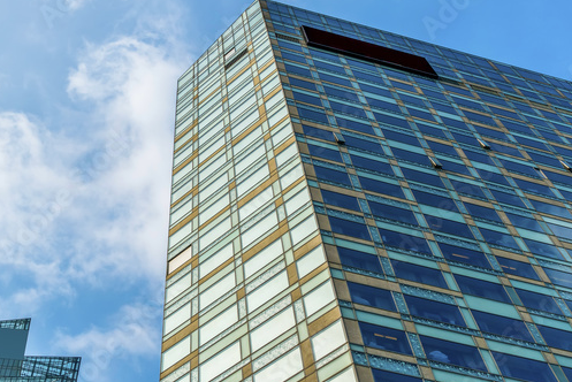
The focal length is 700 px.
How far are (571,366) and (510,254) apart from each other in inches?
268

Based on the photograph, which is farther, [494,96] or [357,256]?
[494,96]

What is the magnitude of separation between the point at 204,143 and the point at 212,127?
1.54 m

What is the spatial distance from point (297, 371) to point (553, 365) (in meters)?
9.94

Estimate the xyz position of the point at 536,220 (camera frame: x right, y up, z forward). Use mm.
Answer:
(12500, -1484, 38168)

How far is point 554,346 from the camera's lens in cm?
2931

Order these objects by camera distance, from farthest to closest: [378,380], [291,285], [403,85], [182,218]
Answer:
[403,85]
[182,218]
[291,285]
[378,380]

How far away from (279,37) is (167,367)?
2968 cm

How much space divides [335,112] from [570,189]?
13932 millimetres

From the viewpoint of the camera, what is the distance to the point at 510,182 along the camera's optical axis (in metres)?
41.5

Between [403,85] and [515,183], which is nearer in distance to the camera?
[515,183]

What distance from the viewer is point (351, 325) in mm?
25605

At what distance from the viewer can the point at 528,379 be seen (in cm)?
2717

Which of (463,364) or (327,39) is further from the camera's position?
(327,39)

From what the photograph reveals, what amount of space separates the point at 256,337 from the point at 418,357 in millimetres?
6195

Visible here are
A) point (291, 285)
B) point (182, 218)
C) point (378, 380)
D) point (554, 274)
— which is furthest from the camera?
point (182, 218)

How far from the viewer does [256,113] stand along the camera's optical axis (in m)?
43.0

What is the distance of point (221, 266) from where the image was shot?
110 feet

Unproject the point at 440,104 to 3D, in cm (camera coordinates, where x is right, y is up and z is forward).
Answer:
(1024, 590, 4999)

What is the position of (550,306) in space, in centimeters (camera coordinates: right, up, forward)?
(1090, -485, 3164)

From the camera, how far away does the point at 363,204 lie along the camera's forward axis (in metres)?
33.5

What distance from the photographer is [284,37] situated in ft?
175

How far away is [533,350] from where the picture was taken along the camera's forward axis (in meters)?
28.7
